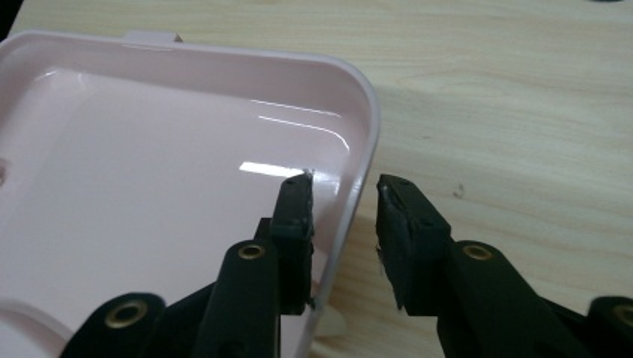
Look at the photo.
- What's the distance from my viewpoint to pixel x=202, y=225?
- 163 mm
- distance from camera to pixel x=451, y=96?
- 190 mm
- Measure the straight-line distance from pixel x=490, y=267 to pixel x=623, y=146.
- 151 mm
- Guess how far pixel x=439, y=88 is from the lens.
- 193 mm
